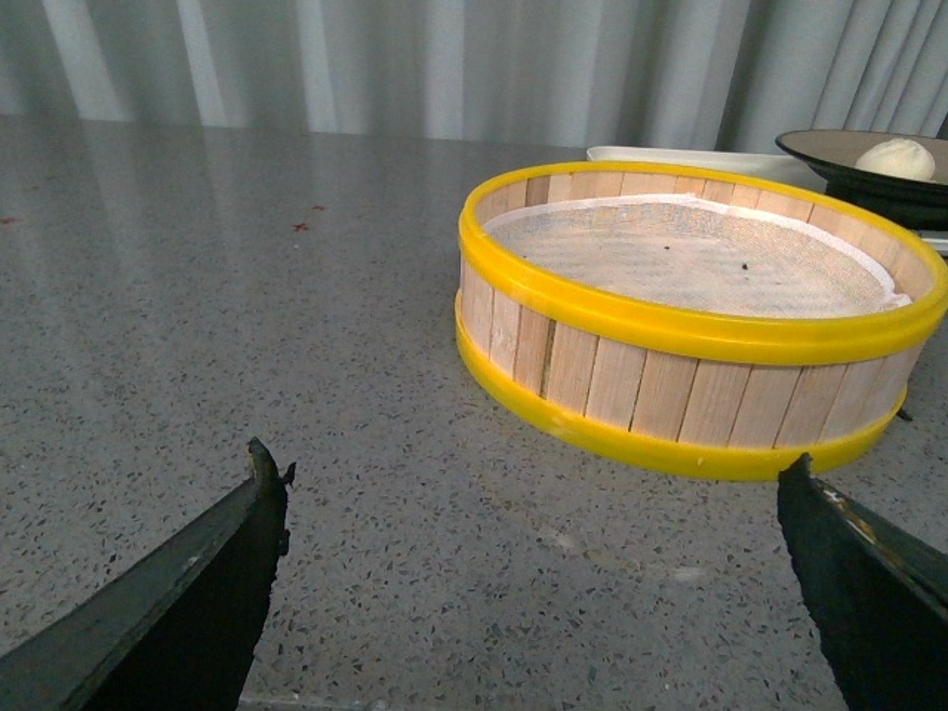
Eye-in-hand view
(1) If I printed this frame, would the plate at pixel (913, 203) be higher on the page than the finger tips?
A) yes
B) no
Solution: A
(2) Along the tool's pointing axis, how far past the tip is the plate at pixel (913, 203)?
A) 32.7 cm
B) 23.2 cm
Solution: A
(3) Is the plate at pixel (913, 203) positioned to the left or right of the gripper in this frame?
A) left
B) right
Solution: B
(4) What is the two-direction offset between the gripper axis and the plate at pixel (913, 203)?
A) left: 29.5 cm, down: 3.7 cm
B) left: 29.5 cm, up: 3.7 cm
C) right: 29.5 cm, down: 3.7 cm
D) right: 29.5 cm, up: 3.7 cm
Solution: C
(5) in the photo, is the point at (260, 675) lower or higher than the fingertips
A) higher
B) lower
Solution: B
